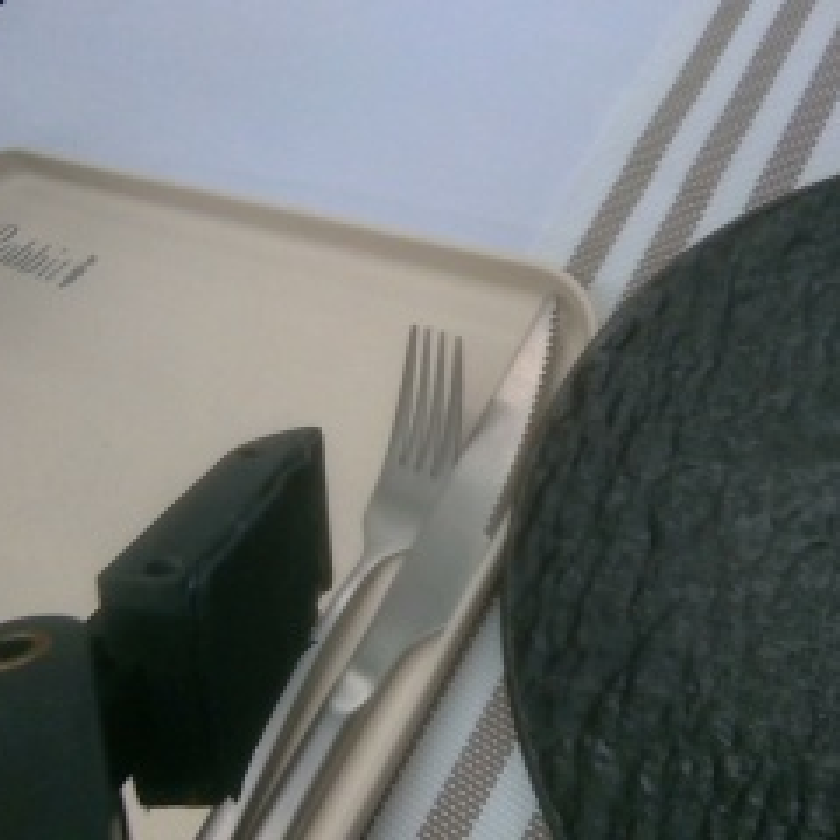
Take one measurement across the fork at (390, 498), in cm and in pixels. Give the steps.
Actual size ~ 13.6 cm
Endpoints: (267, 794), (457, 338)
Apparent size = sqrt((457 - 267)**2 + (794 - 338)**2) = 494 px
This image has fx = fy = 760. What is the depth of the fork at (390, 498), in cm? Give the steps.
Depth = focal length * actual size / apparent size = 760 * 13.6 / 494 = 20.9 cm
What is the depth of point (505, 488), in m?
0.204
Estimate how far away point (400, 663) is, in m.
0.193
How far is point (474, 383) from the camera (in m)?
0.229
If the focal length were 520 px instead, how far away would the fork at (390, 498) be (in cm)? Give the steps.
Depth = focal length * actual size / apparent size = 520 * 13.6 / 494 = 14.3 cm
